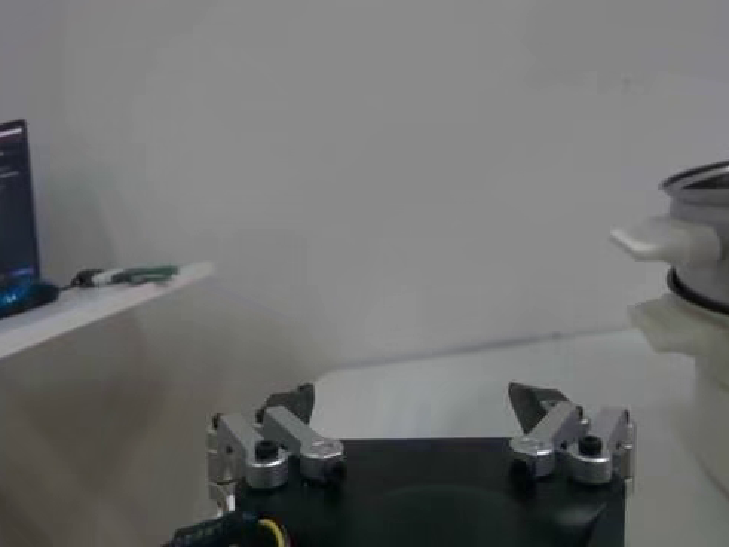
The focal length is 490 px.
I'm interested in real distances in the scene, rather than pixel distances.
The spot at pixel (355, 335) from the spot at pixel (395, 67), distance? A rough figure will do. 39 centimeters
What is the direct line distance between the spot at pixel (43, 167) and the spot at pixel (533, 162)? A rough figure will do. 75 centimeters
Out of the spot at pixel (355, 335) and the spot at pixel (547, 92), which is closer in? the spot at pixel (547, 92)
Give an estimate of the distance between the spot at pixel (214, 133) and the spot at pixel (351, 283). A rough figure will do. 30 centimeters
Looking at this photo, is the spot at pixel (43, 167) or the spot at pixel (395, 67) farther from where the picture was taken? the spot at pixel (43, 167)
From the camera, how far is the spot at pixel (351, 283)? A rough figure will do. 73 centimeters
